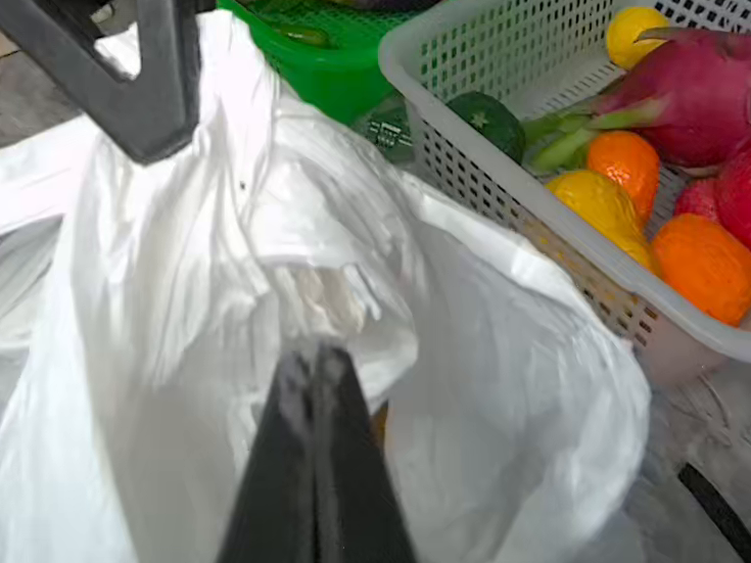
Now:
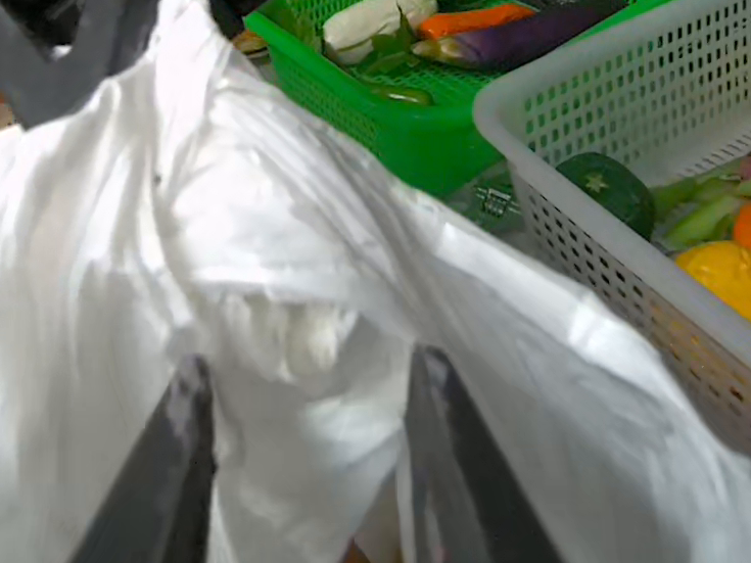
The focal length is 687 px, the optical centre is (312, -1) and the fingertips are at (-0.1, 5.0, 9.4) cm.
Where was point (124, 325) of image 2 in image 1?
[223, 302]
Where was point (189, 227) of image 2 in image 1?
[259, 222]
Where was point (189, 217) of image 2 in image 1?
[260, 215]
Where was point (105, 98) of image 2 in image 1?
[201, 138]
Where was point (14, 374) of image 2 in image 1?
[147, 342]
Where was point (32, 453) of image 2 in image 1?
[162, 400]
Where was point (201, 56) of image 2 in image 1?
[260, 89]
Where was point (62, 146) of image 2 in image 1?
[176, 174]
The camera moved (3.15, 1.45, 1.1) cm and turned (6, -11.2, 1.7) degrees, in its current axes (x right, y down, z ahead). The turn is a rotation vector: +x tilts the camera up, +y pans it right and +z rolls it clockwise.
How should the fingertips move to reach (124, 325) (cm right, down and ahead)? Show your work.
Same point in image 1: (223, 302)
Lens distortion: small
Corrected for the turn = (223, 302) rotated by (-6, 11.2, -1.7) degrees = (367, 391)
Shift in x = 367 - 124 = 243 px
Pixels from centre = 367 - 312 = 55 px
Depth = (focal length * move right - pixels from centre * move ahead) / shift = (687 * 3.15 - 55 * 1.1) / 243 = (2164.05 - 60.5) / 243 = 2103.55 / 243 = 8.7 cm
Right of the camera ~ -2.4 cm
Down from the camera ~ 3.8 cm
From the fingertips = (right, down, depth) - fingertips = (-2.4, 3.8, 8.7) - (-0.1, 5.0, 9.4) = (-2.3, -1.2, -0.7) cm
Would the fingertips close on that exact spot? maybe
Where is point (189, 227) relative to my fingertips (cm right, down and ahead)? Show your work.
Same point in image 1: (259, 222)
Lens distortion: small
Corrected for the turn = (259, 222) rotated by (-6, 11.2, -1.7) degrees = (403, 306)
Shift in x = 403 - 189 = 214 px
Pixels from centre = 403 - 312 = 91 px
Depth = (focal length * move right - pixels from centre * move ahead) / shift = (687 * 3.15 - 91 * 1.1) / 214 = (2164.05 - 100.1) / 214 = 2063.95 / 214 = 9.6 cm
Right of the camera ~ -1.7 cm
Down from the camera ~ 3.0 cm
From the fingertips = (right, down, depth) - fingertips = (-1.7, 3.0, 9.6) - (-0.1, 5.0, 9.4) = (-1.6, -2.0, 0.2) cm
Would the fingertips close on that exact spot? maybe
